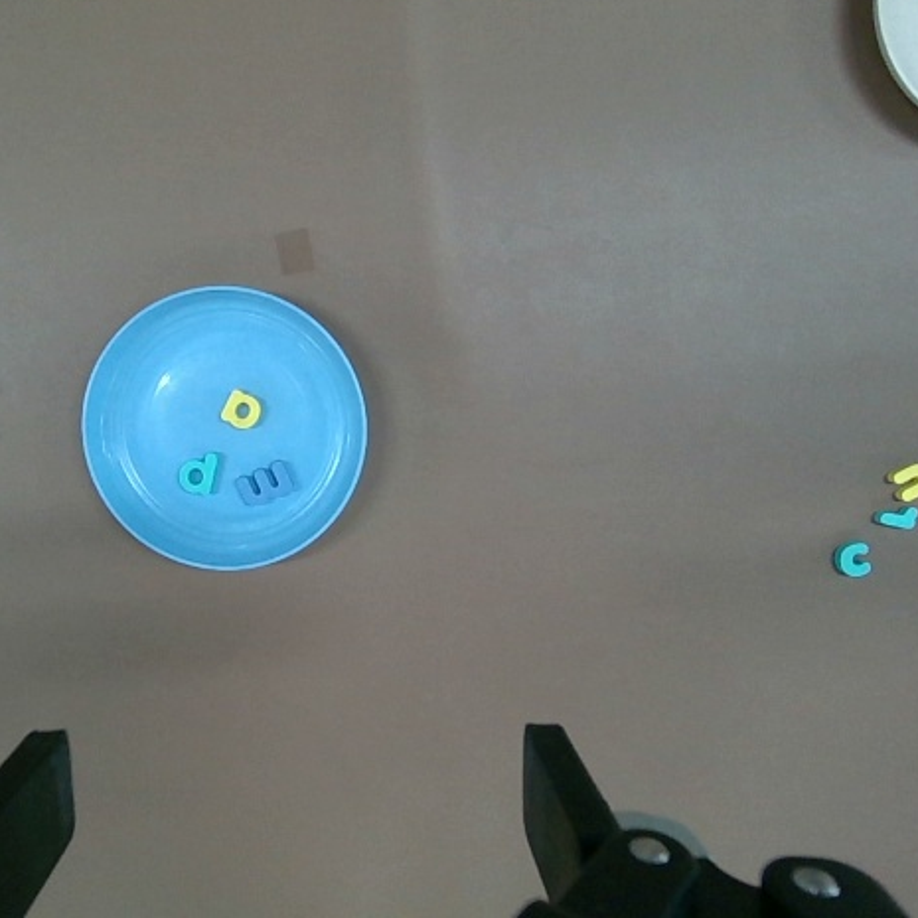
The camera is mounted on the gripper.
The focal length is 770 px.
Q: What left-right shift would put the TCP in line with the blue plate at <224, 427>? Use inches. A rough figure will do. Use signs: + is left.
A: 3
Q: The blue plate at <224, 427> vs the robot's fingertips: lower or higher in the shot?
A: higher
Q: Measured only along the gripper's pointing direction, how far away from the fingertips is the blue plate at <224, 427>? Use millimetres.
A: 392
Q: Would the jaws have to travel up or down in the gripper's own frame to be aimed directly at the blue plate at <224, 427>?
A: up
